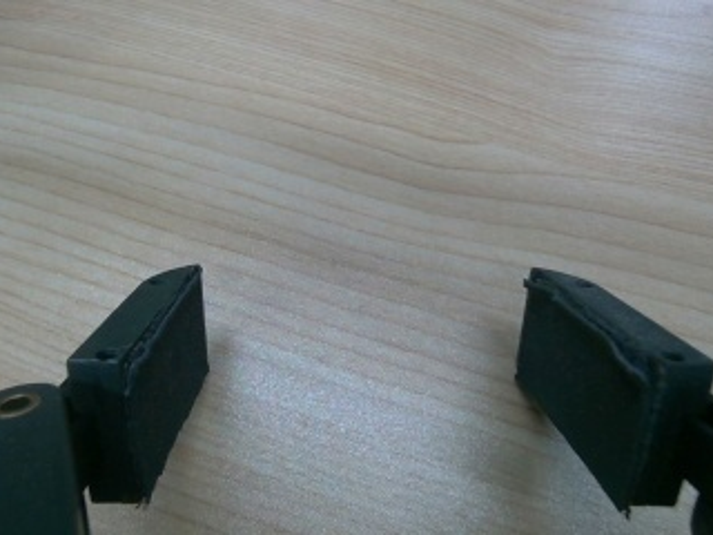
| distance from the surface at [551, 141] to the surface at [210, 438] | 12 cm |
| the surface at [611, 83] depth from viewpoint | 15 cm |
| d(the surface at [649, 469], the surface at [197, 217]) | 10 cm |
